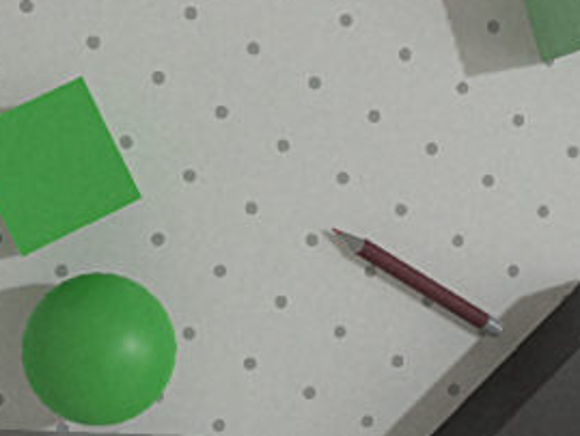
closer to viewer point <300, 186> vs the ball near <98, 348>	ball near <98, 348>
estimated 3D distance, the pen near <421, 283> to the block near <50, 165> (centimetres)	18.9
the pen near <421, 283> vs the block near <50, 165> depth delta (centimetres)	8.6
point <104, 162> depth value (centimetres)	35.5
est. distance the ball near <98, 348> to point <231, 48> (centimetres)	16.1
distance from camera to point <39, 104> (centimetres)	34.9
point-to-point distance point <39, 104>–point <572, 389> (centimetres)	26.8
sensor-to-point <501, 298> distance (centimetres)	45.5
